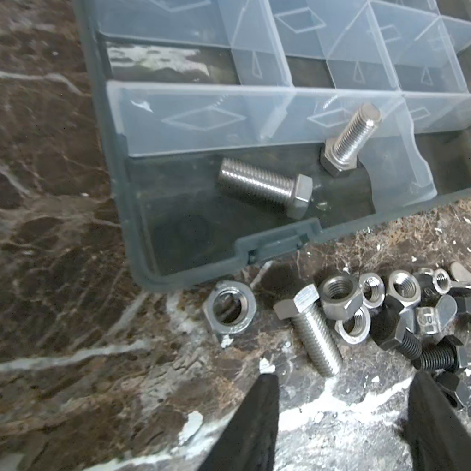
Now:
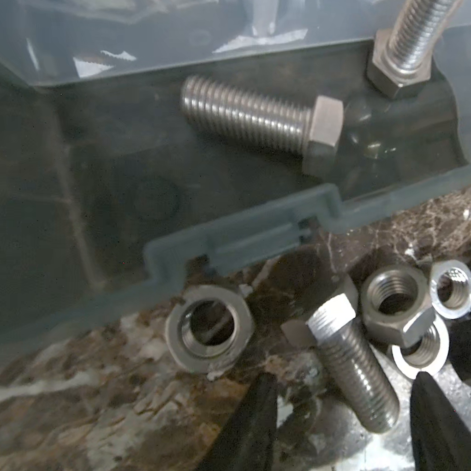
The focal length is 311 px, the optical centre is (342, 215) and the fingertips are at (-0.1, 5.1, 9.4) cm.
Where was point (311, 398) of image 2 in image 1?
[286, 361]
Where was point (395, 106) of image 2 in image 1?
[336, 180]
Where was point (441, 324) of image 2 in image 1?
[366, 308]
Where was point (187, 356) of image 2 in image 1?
[218, 323]
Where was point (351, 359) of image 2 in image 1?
[316, 325]
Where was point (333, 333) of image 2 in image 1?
[307, 306]
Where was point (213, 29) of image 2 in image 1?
[240, 133]
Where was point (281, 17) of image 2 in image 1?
[277, 131]
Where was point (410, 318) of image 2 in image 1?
[349, 299]
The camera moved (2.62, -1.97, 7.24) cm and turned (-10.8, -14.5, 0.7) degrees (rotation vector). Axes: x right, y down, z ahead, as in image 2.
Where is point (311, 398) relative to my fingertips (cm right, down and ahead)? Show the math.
Match in image 1: (286, 361)
Lens distortion: small
With the camera's turn undone = (286, 361) rotated by (10.8, 14.5, -0.7) degrees = (368, 293)
Shift in y = 293 - 398 = -105 px
Pixels from centre = 293 - 215 = 78 px
Depth = (focal length * move down - pixels from centre * move ahead) / shift = (311 * (-1.97) - 78 * 7.24) / (-105) = (-612.67 - 564.72) / (-105) = -1177.39 / (-105) = 11.2 cm
Right of the camera ≈ -1.1 cm
Down from the camera ≈ 6.2 cm
From the fingertips = (right, down, depth) - fingertips = (-1.1, 6.2, 11.2) - (-0.1, 5.1, 9.4) = (-1.0, 1.1, 1.8) cm
Between the fingers? maybe
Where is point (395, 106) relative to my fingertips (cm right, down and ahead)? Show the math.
Match in image 1: (336, 180)
Lens distortion: small
With the camera's turn undone = (336, 180) rotated by (10.8, 14.5, -0.7) degrees = (417, 116)
Shift in x = 417 - 395 = 22 px
Pixels from centre = 417 - 342 = 75 px
Depth = (focal length * move right - pixels from centre * move ahead) / shift = (311 * 2.62 - 75 * 7.24) / 22 = (814.82 - 543) / 22 = 271.82 / 22 = 12.4 cm
Right of the camera ≈ 2.1 cm
Down from the camera ≈ -4.1 cm
From the fingertips = (right, down, depth) - fingertips = (2.1, -4.1, 12.4) - (-0.1, 5.1, 9.4) = (2.2, -9.2, 3.0) cm
Between the fingers? no
